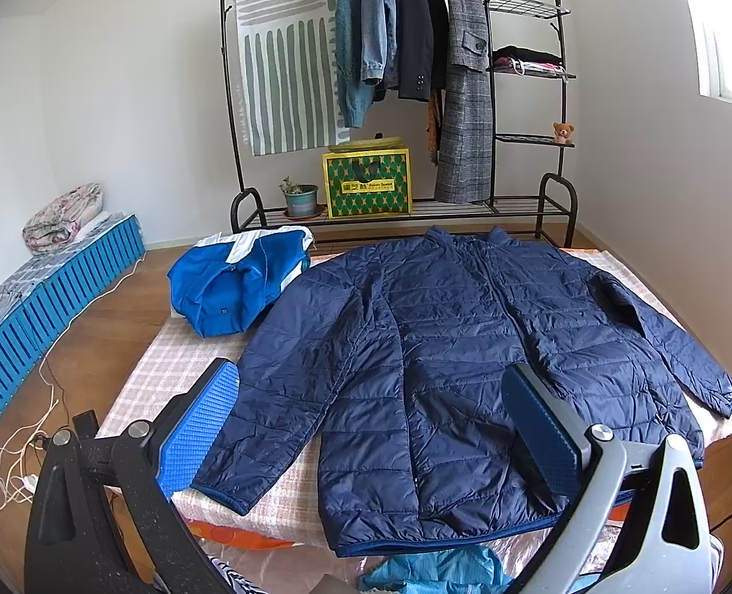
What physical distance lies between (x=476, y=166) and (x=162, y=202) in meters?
1.921

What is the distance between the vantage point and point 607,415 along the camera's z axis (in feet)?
1.039

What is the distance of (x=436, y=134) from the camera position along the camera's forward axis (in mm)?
1067

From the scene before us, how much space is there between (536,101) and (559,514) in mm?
1826

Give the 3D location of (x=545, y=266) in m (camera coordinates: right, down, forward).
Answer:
(0.427, -0.067, 0.669)

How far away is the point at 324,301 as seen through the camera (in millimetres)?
582

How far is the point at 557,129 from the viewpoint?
41.14 inches

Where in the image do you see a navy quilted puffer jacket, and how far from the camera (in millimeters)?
(448, 355), 465 millimeters

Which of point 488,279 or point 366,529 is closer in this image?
point 366,529

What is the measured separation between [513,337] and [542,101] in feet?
5.137

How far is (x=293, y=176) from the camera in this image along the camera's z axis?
5.135 feet

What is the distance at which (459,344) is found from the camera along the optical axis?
0.481 meters

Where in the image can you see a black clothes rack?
(488, 42)

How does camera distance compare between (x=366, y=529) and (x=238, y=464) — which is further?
(x=238, y=464)

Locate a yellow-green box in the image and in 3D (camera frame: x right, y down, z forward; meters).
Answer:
(368, 185), at (0.011, -0.435, 1.188)

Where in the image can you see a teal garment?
(438, 576)

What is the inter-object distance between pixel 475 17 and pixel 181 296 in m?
1.179

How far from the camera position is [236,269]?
0.627m

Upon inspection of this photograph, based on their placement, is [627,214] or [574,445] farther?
[627,214]

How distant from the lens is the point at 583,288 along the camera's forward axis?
1.899 feet

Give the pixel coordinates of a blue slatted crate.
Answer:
[41,319]

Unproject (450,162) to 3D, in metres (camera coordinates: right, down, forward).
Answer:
(0.295, -0.465, 1.011)
